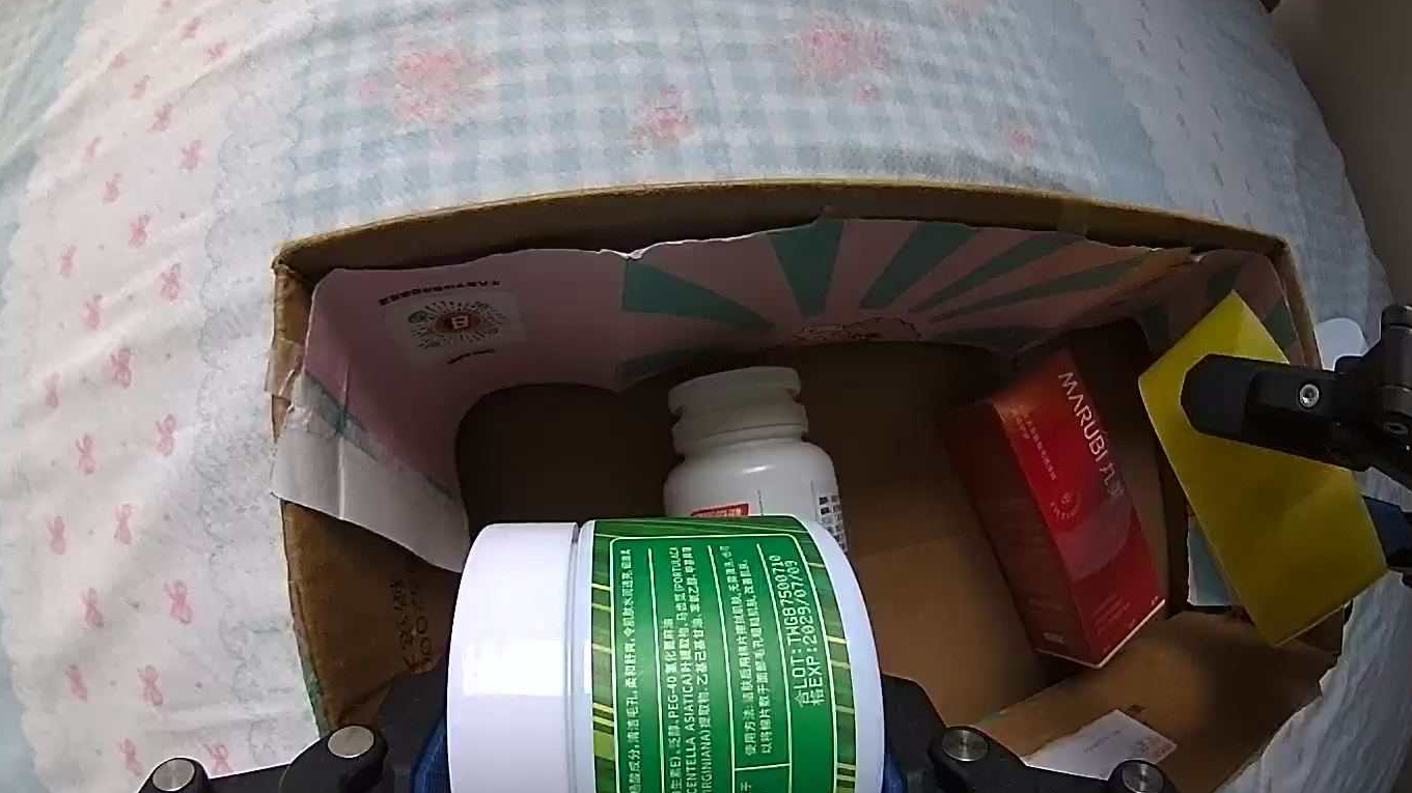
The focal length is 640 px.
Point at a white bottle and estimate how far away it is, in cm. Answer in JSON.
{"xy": [744, 446], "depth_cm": 16.4}
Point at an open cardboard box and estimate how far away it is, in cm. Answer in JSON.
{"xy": [762, 216], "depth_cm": 11.7}
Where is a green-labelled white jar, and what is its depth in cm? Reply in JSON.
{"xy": [660, 715], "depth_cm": 7.7}
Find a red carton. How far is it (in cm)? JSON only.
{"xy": [1055, 508], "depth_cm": 17.6}
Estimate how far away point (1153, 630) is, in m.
0.207
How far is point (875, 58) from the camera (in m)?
0.230
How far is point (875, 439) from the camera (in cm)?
20.8
